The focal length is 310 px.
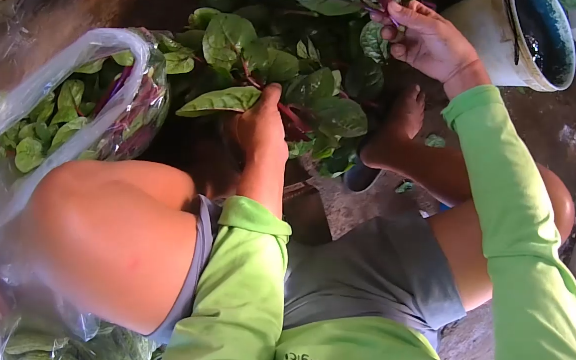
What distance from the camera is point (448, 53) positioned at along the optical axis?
1.079 feet

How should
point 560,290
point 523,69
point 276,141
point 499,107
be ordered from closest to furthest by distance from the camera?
point 560,290 → point 499,107 → point 276,141 → point 523,69

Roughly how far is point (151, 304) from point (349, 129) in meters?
0.389

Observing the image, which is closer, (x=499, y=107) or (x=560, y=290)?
(x=560, y=290)

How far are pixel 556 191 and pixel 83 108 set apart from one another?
70.0 cm

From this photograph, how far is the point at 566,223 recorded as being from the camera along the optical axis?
0.956 feet

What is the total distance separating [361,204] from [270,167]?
435mm

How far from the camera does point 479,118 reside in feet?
1.047

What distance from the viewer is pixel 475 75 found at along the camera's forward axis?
0.323 m

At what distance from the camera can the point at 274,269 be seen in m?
0.346

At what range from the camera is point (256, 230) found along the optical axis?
0.346 metres

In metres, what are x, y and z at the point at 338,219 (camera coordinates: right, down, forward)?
(0.127, 0.098, 0.763)

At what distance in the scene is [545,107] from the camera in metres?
0.904

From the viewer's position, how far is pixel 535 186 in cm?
27.0

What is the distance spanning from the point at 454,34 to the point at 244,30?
30.5 cm

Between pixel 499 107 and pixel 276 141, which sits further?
pixel 276 141

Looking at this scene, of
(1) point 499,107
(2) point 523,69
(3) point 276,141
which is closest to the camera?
(1) point 499,107

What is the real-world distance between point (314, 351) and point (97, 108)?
43.2 cm

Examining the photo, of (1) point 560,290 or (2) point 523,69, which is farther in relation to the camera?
(2) point 523,69

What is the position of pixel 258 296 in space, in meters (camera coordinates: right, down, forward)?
(-0.033, 0.123, 0.310)

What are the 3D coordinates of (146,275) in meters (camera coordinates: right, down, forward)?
(-0.140, 0.087, 0.266)

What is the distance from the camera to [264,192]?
0.378m

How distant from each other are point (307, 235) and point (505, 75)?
587 millimetres
